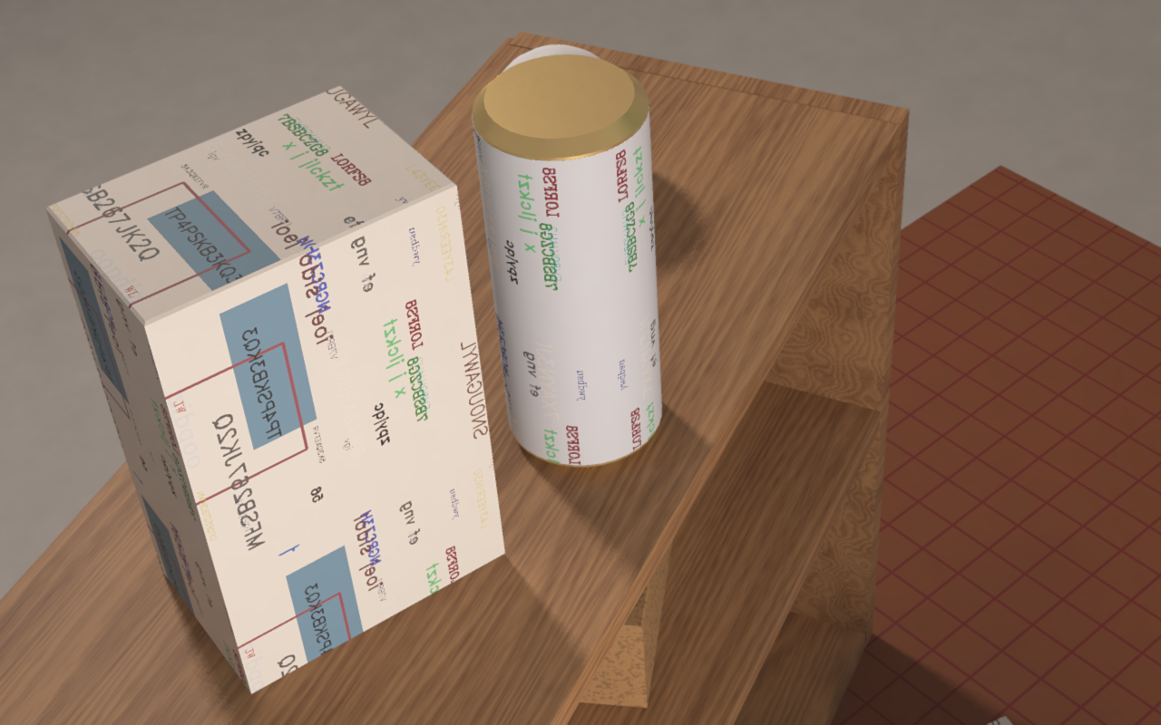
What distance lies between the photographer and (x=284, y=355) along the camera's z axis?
0.481 m

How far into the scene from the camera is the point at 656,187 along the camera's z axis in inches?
28.60

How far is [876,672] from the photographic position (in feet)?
3.150

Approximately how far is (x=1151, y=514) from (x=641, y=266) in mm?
573

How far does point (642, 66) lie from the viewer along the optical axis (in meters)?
0.792

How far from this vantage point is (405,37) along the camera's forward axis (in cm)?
279.3

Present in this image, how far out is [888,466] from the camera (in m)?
1.074

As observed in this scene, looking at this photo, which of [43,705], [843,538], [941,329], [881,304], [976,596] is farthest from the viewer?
[941,329]

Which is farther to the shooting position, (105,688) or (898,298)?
(898,298)

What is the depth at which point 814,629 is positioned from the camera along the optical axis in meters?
0.970

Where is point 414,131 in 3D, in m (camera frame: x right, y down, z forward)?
(-0.238, -0.331, 2.599)

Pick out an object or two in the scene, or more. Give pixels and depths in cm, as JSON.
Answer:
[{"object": "can", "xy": [572, 256], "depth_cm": 54.5}]

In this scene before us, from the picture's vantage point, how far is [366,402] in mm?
509

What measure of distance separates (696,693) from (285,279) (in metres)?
0.338

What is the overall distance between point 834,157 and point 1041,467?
39.9cm

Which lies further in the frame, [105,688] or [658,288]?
[658,288]

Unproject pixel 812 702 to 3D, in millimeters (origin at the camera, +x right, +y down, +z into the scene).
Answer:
(120, 176, 934)

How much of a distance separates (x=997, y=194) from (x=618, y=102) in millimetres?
785
